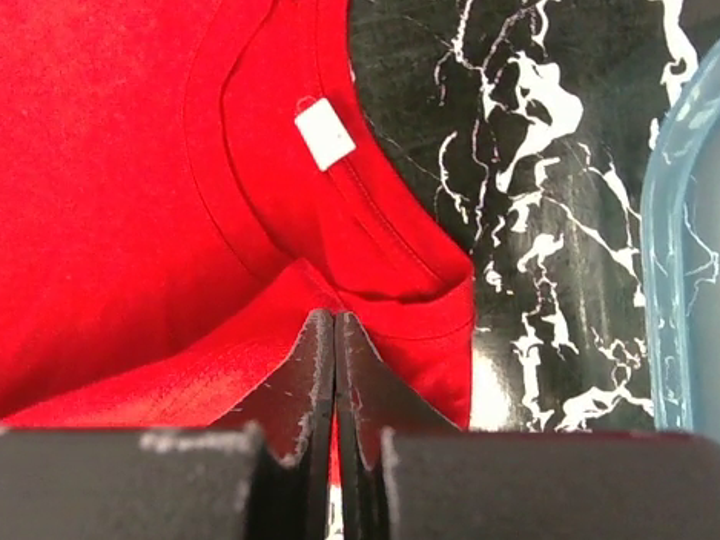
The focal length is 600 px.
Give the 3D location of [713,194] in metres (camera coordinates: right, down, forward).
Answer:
(0.147, -0.032, 0.252)

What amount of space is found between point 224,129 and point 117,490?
26.3 cm

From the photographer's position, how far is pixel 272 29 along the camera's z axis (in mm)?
263

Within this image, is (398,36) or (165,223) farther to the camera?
(165,223)

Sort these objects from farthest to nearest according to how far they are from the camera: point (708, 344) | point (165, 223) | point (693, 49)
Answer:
point (165, 223), point (708, 344), point (693, 49)

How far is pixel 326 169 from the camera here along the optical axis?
0.894 feet

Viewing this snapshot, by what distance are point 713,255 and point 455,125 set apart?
0.123m

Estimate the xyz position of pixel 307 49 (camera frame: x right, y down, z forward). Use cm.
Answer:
(-2.3, -9.8, 26.3)

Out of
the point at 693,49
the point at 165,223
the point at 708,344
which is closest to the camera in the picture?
the point at 693,49

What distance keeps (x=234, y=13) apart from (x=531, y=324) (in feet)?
0.641

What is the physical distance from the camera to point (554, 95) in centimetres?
25.4

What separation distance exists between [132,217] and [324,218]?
9.9 cm

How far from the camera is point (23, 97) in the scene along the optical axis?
29.2 cm

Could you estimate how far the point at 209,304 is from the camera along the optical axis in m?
0.303

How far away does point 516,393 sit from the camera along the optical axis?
0.944 ft

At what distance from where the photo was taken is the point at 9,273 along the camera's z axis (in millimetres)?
314

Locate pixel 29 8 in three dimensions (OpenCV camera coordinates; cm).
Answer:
(-16.1, -12.7, 28.0)

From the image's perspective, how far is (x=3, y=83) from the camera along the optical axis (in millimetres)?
292

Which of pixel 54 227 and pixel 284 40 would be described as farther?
pixel 54 227

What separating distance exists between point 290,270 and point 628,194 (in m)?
0.154

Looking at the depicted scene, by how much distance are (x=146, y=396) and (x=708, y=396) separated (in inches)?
10.52

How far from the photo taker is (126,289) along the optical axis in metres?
0.307
